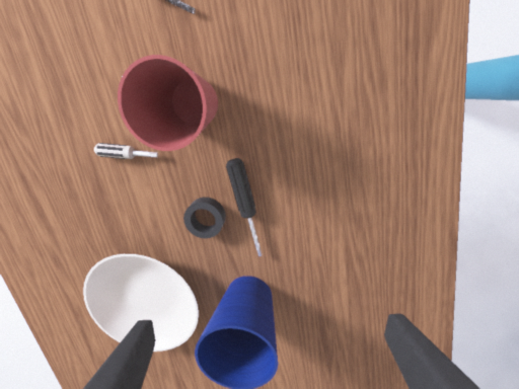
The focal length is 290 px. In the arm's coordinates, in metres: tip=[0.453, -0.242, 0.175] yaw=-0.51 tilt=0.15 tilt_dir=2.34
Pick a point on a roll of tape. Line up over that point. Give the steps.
Roll of tape: at (200, 227)
Spot straight below the gripper: (284, 184)
Gap right in the picture ≈ -0.106 m
Gap up in the picture ≈ -0.060 m
Picture right, in the arm's axes = (cos(yaw), sin(yaw)) = (cos(-0.51), sin(-0.51)) = (0.873, -0.488)
Picture up, in the arm's axes = (-sin(yaw), cos(yaw)) = (0.488, 0.873)
Move = gap right × picture right + gap up × picture up = -0.106 × (0.873, -0.488) + (-0.060) × (0.488, 0.873) = (-0.122, -0.001) m
Target = tip + move = (0.453, -0.242) + (-0.122, -0.001) = (0.331, -0.243) m
Length of the move = √((-0.122)² + (-0.001)²) = 0.122 m
Already lined up (within 0.02 m)? 0.122 ≥ 0.02, so no
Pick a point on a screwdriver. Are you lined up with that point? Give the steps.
Screwdriver: at (242, 195)
Spot straight below the gripper: (284, 184)
Gap right in the picture ≈ -0.047 m
Gap up in the picture ≈ -0.009 m
Picture right, in the arm's axes = (cos(yaw), sin(yaw)) = (cos(-0.51), sin(-0.51)) = (0.873, -0.488)
Picture up, in the arm's axes = (-sin(yaw), cos(yaw)) = (0.488, 0.873)
Move = gap right × picture right + gap up × picture up = -0.047 × (0.873, -0.488) + (-0.009) × (0.488, 0.873) = (-0.045, 0.015) m
Target = tip + move = (0.453, -0.242) + (-0.045, 0.015) = (0.408, -0.227) m
Length of the move = √((-0.045)² + 0.015²) = 0.047 m
Lined up (within 0.02 m)? 0.047 ≥ 0.02, so no
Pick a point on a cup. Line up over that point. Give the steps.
Cup: at (165, 102)
Spot straight below the gripper: (284, 184)
Gap right in the picture ≈ -0.130 m
Gap up in the picture ≈ 0.093 m
Picture right, in the arm's axes = (cos(yaw), sin(yaw)) = (cos(-0.51), sin(-0.51)) = (0.873, -0.488)
Picture up, in the arm's axes = (-sin(yaw), cos(yaw)) = (0.488, 0.873)
Move = gap right × picture right + gap up × picture up = -0.130 × (0.873, -0.488) + 0.093 × (0.488, 0.873) = (-0.068, 0.145) m
Target = tip + move = (0.453, -0.242) + (-0.068, 0.145) = (0.385, -0.097) m
Length of the move = √((-0.068)² + 0.145²) = 0.160 m
Already lined up (within 0.02 m)? 0.160 ≥ 0.02, so no
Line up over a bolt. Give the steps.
Bolt: at (182, 5)
Spot straight below the gripper: (284, 184)
Gap right in the picture ≈ -0.106 m
Gap up in the picture ≈ 0.186 m
Picture right, in the arm's axes = (cos(yaw), sin(yaw)) = (cos(-0.51), sin(-0.51)) = (0.873, -0.488)
Picture up, in the arm's axes = (-sin(yaw), cos(yaw)) = (0.488, 0.873)
Move = gap right × picture right + gap up × picture up = -0.106 × (0.873, -0.488) + 0.186 × (0.488, 0.873) = (-0.002, 0.214) m
Target = tip + move = (0.453, -0.242) + (-0.002, 0.214) = (0.451, -0.028) m
Length of the move = √((-0.002)² + 0.214²) = 0.214 m
Already lined up (within 0.02 m)? 0.214 ≥ 0.02, so no
